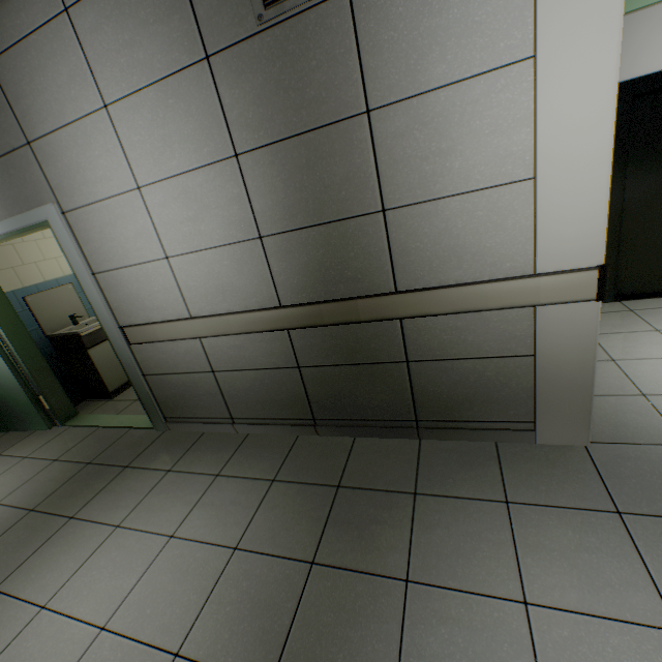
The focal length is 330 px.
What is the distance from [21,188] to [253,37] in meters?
2.26

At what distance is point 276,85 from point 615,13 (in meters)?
1.48

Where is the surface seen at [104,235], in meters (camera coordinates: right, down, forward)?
(-1.74, -0.74, 2.54)

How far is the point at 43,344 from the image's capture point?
4137 mm

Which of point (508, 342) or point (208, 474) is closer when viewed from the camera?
point (508, 342)

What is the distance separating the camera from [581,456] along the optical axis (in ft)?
6.56

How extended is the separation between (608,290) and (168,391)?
474 cm

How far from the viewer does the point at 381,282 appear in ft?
6.71

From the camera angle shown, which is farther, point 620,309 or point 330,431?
point 620,309

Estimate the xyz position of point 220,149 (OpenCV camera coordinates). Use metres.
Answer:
(-0.66, -1.10, 2.00)

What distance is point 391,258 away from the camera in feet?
6.44

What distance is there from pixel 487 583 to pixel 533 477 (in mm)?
709

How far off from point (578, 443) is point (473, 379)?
750 millimetres

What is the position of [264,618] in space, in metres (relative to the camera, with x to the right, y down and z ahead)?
(-0.32, 1.38, 1.59)

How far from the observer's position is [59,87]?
2143 mm

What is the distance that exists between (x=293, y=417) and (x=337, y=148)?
1.99 m

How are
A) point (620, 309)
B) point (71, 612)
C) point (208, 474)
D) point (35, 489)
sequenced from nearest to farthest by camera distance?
1. point (71, 612)
2. point (208, 474)
3. point (35, 489)
4. point (620, 309)

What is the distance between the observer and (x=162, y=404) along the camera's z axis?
3.21m

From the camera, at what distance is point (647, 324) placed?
3.14 meters

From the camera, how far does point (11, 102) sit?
2297 mm

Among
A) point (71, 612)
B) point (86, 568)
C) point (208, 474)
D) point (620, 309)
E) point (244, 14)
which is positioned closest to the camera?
point (244, 14)

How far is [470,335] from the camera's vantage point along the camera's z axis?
79.4 inches

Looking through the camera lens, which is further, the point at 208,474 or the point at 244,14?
the point at 208,474
